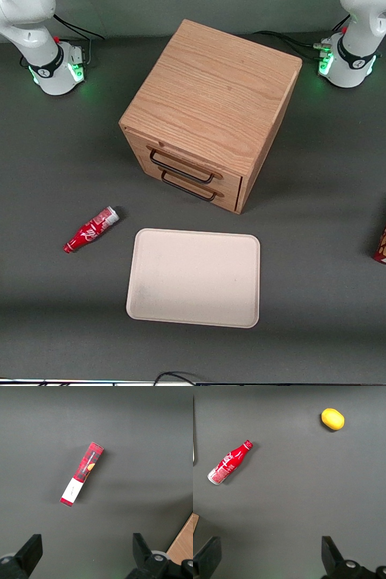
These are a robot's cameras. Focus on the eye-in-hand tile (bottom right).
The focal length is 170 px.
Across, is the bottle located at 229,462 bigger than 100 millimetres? Nope.
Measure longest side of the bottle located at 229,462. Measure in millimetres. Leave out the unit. 189
